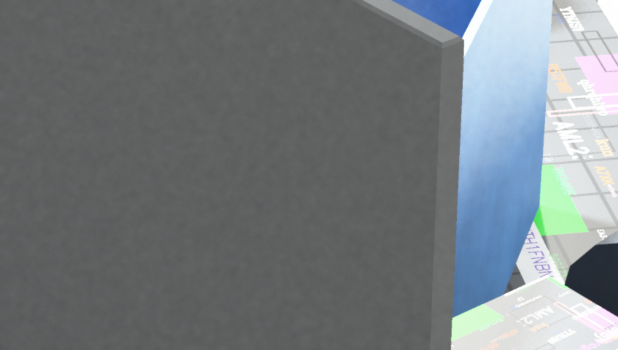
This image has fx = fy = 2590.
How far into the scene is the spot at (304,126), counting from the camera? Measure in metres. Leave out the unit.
0.74

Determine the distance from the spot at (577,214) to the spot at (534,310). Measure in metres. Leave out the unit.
0.39

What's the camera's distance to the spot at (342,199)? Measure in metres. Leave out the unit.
0.73

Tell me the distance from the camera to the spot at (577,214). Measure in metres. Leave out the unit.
1.55

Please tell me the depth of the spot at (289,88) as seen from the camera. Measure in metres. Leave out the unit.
0.73

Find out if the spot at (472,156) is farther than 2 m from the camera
no

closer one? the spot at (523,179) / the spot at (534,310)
spot at (534,310)

